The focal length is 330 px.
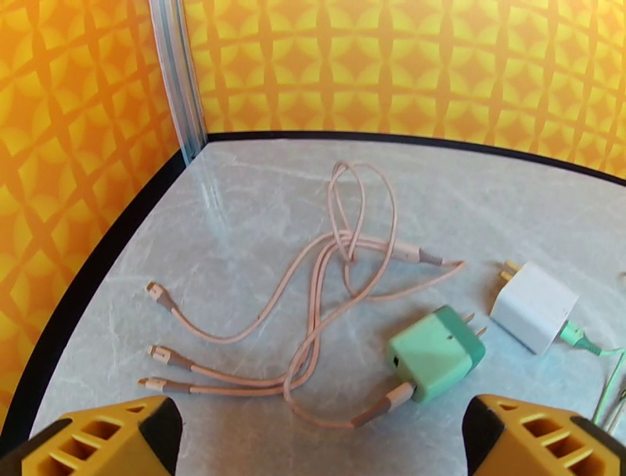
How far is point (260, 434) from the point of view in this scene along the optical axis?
15.8cm

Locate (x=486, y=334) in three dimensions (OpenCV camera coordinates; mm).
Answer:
(114, 56, 193)

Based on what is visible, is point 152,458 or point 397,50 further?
point 397,50

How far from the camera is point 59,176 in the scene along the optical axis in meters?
0.228

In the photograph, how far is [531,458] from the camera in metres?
0.050

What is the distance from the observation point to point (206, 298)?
23.0 cm

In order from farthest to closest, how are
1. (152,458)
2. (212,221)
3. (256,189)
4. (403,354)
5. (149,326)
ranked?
(256,189), (212,221), (149,326), (403,354), (152,458)

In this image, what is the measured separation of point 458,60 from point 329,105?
18.0 cm

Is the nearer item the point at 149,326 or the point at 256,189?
the point at 149,326

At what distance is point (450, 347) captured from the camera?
0.161m

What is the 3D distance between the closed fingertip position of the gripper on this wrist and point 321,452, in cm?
8.3

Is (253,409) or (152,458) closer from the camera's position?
(152,458)

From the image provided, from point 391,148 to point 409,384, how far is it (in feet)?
0.960

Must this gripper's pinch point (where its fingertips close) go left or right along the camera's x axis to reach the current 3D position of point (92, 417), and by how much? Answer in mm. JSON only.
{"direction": "left", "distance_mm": 65}

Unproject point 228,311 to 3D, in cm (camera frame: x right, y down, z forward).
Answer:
(-6.0, 4.2, 22.2)

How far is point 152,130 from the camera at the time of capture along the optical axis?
1.210 feet

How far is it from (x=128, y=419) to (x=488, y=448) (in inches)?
3.97

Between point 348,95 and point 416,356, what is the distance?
340 millimetres

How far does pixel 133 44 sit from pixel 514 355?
1.587ft

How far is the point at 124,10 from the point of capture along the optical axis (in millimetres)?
243

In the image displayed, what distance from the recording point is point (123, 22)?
0.825 ft

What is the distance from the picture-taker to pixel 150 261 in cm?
26.1

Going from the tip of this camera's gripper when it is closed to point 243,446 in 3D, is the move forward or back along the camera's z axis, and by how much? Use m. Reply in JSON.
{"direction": "forward", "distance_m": 0.063}

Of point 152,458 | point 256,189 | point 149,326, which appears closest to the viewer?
point 152,458

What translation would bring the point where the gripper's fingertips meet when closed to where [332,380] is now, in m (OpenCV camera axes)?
(0.007, 0.027, 0.091)

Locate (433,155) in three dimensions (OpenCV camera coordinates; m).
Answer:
(0.140, -0.113, 0.362)

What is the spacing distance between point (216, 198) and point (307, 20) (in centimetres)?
24.3
